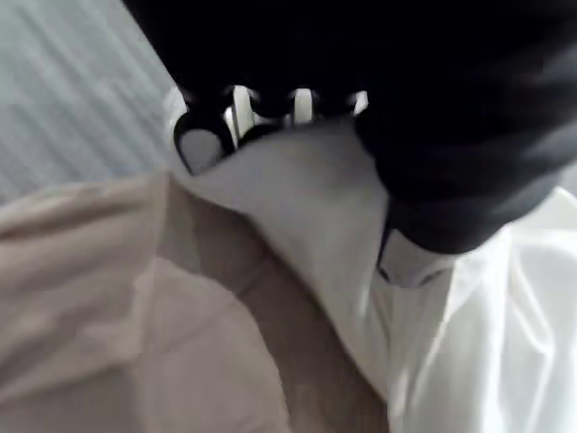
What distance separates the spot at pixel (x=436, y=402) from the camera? 11.9 cm
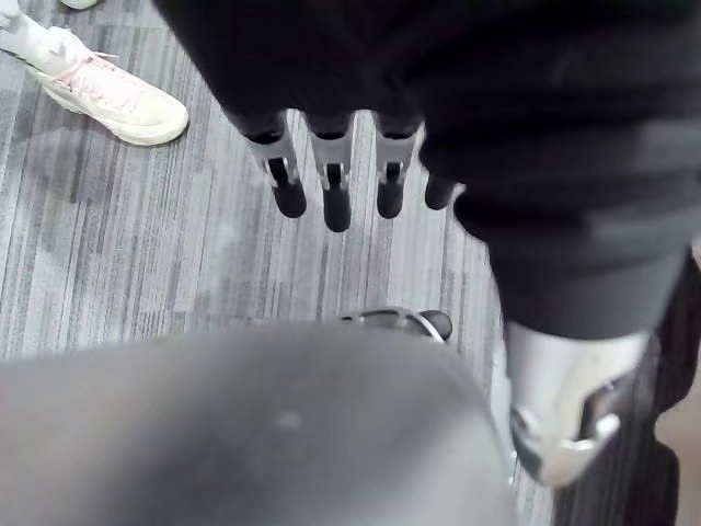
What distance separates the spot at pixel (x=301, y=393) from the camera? 13.5 cm
